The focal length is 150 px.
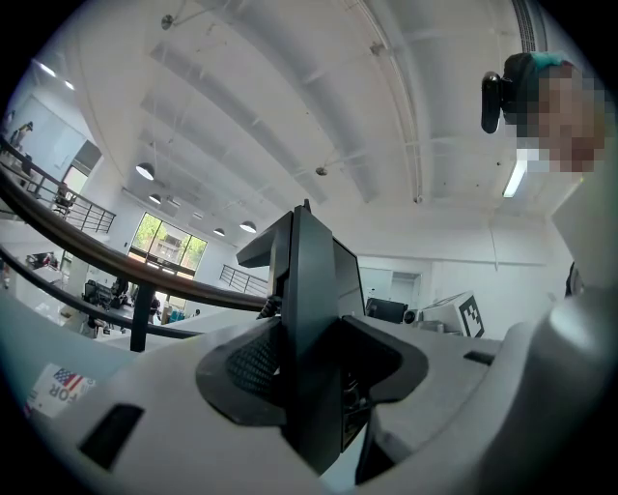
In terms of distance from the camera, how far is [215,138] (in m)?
2.768

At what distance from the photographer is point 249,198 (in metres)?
4.616

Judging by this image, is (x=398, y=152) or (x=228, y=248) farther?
(x=228, y=248)

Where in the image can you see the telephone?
(314, 319)

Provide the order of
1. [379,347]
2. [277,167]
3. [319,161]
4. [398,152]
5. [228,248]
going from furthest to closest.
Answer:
[228,248] → [277,167] → [319,161] → [398,152] → [379,347]

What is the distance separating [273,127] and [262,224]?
12.422 feet

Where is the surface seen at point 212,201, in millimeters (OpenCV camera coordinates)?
(-3772, -1699, 4893)

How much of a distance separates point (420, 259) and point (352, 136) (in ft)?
8.534

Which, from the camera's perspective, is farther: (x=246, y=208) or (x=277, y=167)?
(x=246, y=208)

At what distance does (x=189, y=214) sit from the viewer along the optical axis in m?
4.930

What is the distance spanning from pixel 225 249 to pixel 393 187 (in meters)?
7.096

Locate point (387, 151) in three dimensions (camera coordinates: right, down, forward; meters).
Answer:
(1.355, -1.663, 2.135)

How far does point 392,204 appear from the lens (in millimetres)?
3159

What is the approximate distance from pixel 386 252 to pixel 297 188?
2885mm

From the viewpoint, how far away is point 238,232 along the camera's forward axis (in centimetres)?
631.3

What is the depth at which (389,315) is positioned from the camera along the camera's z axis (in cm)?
128.0

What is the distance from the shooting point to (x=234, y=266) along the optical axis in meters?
6.317

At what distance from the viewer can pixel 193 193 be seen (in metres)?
4.547
